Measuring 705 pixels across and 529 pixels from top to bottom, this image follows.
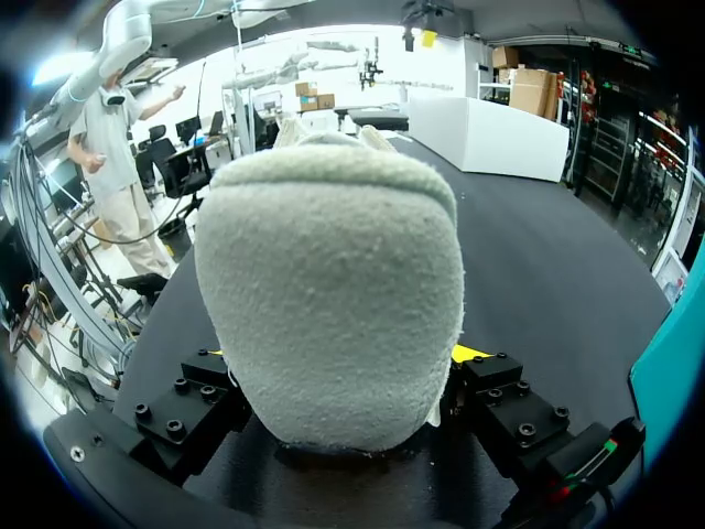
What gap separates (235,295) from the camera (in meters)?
0.045

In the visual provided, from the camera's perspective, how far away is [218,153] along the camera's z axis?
2.005 meters

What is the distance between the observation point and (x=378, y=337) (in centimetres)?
4.6

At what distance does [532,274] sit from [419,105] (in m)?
0.544

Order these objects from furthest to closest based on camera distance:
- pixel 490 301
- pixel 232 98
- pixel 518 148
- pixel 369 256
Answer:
pixel 232 98, pixel 518 148, pixel 490 301, pixel 369 256

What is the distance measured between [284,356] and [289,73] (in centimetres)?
178.6

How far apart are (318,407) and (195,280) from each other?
0.641 ft

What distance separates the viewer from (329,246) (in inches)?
1.59

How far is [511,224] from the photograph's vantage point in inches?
9.19

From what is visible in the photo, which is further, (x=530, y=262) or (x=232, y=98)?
(x=232, y=98)

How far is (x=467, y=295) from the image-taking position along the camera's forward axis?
15.7 cm

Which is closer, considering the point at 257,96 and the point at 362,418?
the point at 362,418

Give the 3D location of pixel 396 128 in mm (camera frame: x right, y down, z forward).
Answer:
(278, -882, 1371)

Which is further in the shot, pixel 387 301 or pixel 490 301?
pixel 490 301

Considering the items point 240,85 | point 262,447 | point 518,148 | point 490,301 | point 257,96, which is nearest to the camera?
point 262,447

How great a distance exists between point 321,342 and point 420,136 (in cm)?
64.9

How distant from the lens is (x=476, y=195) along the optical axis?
0.293m

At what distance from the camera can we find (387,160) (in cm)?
4.2

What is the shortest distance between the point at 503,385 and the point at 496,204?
0.284 m

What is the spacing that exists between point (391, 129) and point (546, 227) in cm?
141.5

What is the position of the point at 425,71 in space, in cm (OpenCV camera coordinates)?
(125.7, -333.3, 296.9)

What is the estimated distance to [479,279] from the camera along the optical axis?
169mm

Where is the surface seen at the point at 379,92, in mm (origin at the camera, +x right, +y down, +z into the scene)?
(422, -2841, 3190)
